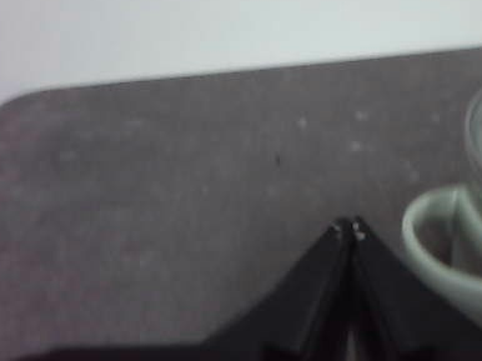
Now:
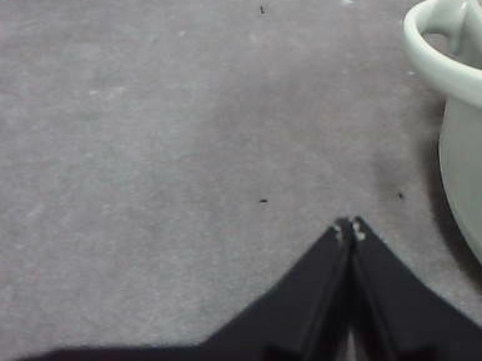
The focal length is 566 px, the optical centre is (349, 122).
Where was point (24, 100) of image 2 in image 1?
[63, 272]
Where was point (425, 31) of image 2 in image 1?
[420, 228]
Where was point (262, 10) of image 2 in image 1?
[278, 160]
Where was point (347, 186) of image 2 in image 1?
hidden
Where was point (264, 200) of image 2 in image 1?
out of view
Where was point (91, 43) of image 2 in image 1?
[123, 206]
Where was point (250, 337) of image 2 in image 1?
on the gripper
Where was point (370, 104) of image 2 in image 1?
hidden
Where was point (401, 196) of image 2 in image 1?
hidden
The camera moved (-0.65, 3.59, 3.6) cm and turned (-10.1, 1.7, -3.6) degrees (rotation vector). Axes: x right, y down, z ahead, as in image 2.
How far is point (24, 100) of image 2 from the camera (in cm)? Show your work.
In image 1: (63, 272)
Lens distortion: small
With the camera's turn undone = (63, 272) rotated by (10.1, -1.7, 3.6) degrees = (44, 152)
Parallax in y = 152 − 100 = 52 px
Pixels from centre = 152 − 122 = 30 px
Depth = (focal length × move down − pixels from centre × move ahead) / parallax = (566 × 3.59 − 30 × 3.6) / 52 = (2031.94 − 108) / 52 = 1923.94 / 52 = 37.0 cm
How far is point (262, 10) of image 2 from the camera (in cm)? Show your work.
In image 1: (278, 160)
Lens distortion: small
With the camera's turn undone = (278, 160) rotated by (10.1, -1.7, 3.6) degrees = (261, 55)
Parallax in y = 55 − 10 = 45 px
Pixels from centre = 55 − 122 = -67 px
Depth = (focal length × move down − pixels from centre × move ahead) / parallax = (566 × 3.59 − (-67) × 3.6) / 45 = (2031.94 − (-241.2)) / 45 = 2273.14 / 45 = 50.5 cm
